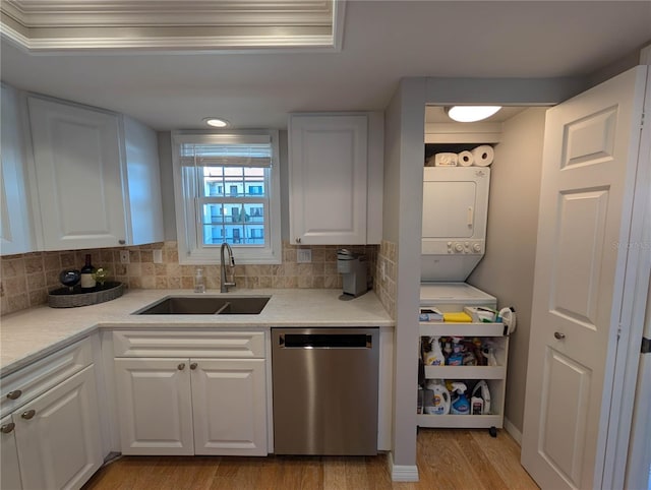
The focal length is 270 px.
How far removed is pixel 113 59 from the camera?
1130 millimetres

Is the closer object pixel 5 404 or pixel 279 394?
pixel 5 404

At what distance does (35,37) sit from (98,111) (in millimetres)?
637

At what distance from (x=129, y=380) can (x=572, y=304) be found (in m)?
2.34

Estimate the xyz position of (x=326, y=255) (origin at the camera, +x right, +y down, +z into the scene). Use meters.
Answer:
(0.00, 0.09, 2.22)

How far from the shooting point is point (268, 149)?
216 cm

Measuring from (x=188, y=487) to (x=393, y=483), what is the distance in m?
1.13

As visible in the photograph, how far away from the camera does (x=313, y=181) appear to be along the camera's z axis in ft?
5.92

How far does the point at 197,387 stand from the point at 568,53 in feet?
7.90

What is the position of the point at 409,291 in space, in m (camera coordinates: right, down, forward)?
(0.44, 0.24, 1.42)

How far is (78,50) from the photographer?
107 centimetres

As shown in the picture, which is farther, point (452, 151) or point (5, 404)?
point (452, 151)

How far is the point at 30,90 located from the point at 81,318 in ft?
4.11

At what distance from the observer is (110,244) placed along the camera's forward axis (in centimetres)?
175

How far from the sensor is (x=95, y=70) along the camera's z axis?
4.00ft

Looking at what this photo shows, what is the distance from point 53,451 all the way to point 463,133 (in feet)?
9.57

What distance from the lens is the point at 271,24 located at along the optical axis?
103 cm

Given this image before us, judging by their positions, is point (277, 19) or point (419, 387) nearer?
point (277, 19)

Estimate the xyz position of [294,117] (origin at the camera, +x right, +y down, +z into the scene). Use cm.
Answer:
(-20, -82, 175)

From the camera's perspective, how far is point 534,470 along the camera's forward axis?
1.51m

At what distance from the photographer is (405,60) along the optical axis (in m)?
1.17

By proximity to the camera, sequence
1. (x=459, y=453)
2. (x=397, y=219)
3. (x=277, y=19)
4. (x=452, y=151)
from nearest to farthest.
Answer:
(x=277, y=19) → (x=397, y=219) → (x=459, y=453) → (x=452, y=151)

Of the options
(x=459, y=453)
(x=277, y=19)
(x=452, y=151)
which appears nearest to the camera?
(x=277, y=19)
